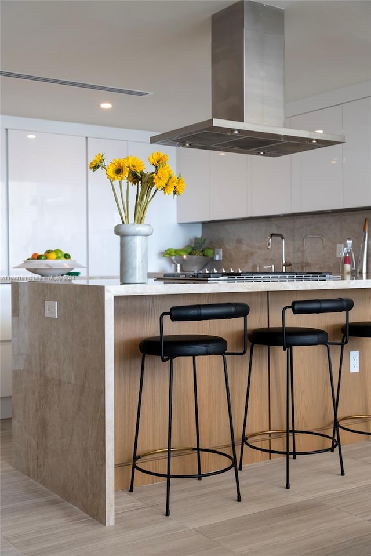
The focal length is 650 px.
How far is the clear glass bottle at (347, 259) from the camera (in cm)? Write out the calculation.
Endpoints: (347, 238), (347, 279)
Actual size ≈ 24.8 cm
Size in the image = 279 - 238 = 41 px
Distance from the camera = focal length × actual size / size in the image = 650 × 24.8 / 41 = 393.2 cm
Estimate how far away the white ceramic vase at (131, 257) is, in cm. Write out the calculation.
Endpoints: (133, 224), (133, 284)
Actual size ≈ 27.3 cm
Size in the image = 284 - 224 = 60 px
Distance from the camera = focal length × actual size / size in the image = 650 × 27.3 / 60 = 295.8 cm
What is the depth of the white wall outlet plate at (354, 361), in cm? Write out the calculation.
Endpoints: (354, 350), (354, 373)
Actual size ≈ 13.3 cm
Size in the image = 373 - 350 = 23 px
Distance from the camera = focal length × actual size / size in the image = 650 × 13.3 / 23 = 375.9 cm
